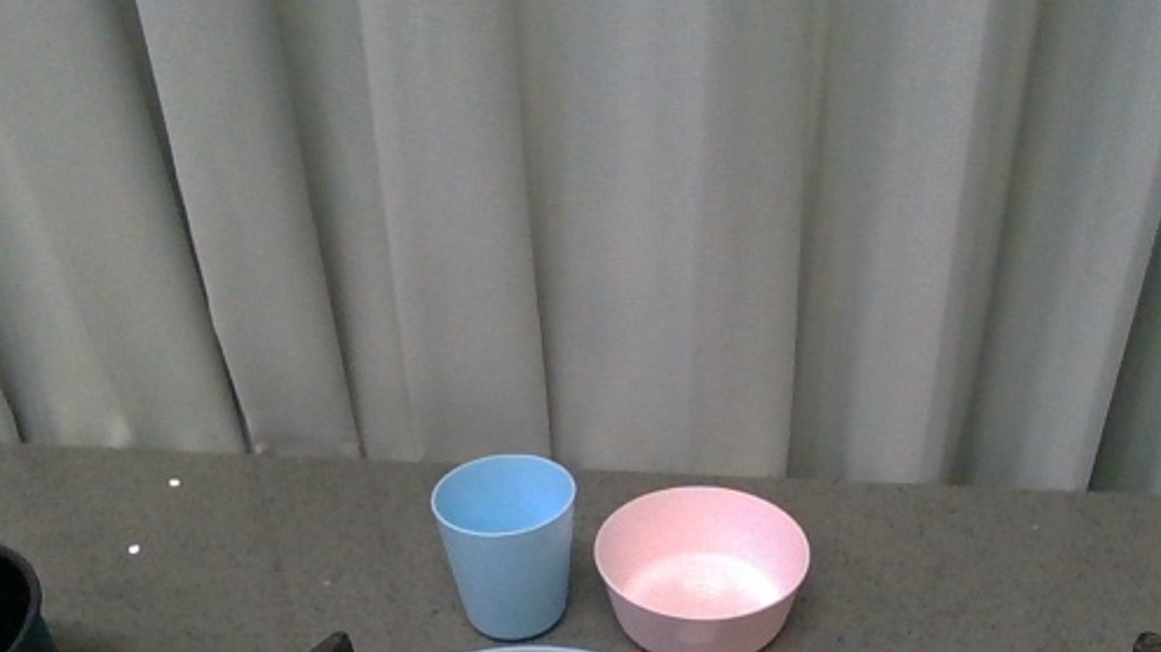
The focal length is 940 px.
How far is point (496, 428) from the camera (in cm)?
66.9
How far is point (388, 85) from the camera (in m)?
0.532
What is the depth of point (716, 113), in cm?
53.6
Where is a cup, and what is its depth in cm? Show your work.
Location: (503, 542)
Edges: (444, 547), (571, 547)
Apparent size = 571 - 444 = 127 px
Physical size ≈ 6.7 cm
Depth = focal length × physical size / apparent size = 940 × 6.7 / 127 = 49.6 cm
